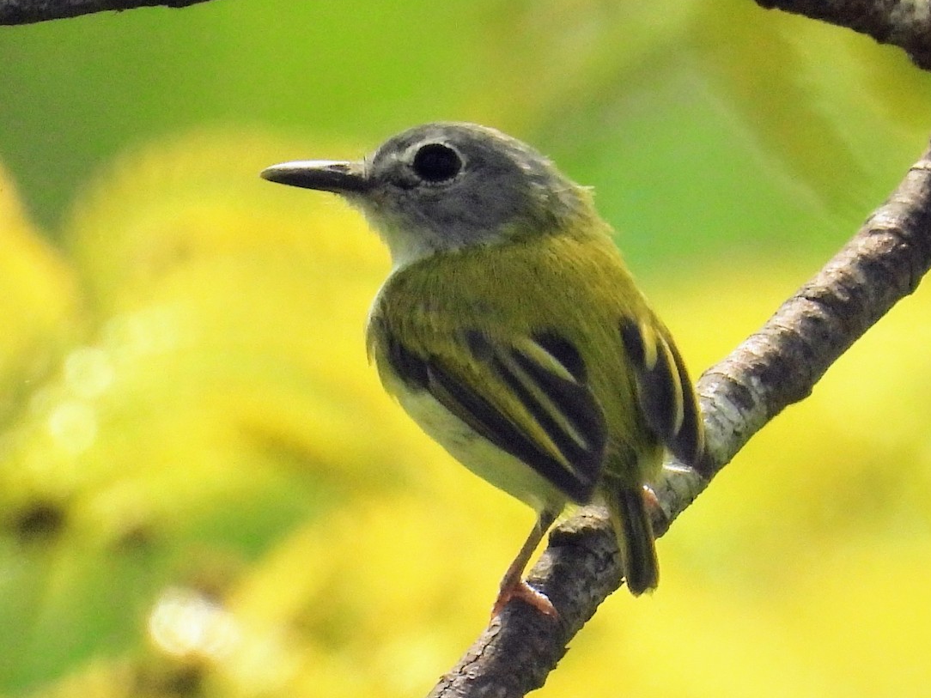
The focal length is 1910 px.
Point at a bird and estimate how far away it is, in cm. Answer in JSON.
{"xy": [520, 332], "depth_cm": 19.1}
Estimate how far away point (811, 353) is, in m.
0.195
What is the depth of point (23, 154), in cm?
27.0
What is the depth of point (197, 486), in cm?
22.7
